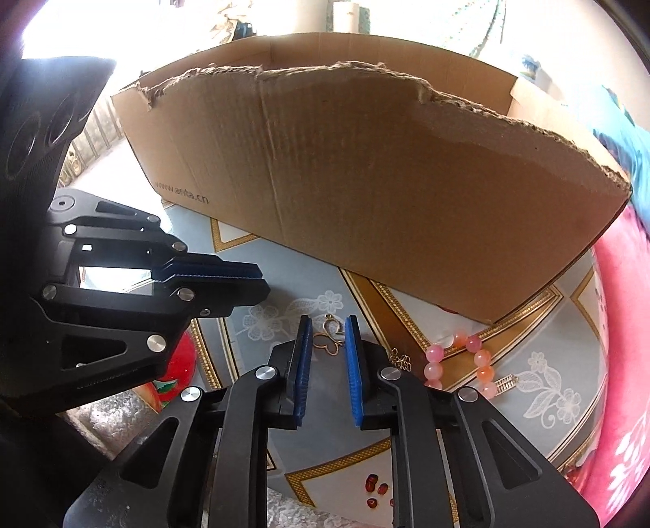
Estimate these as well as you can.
Where in the image do you see the large open cardboard box, and how far from the camera (in meters)?
=> column 366, row 171, 0.083 metres
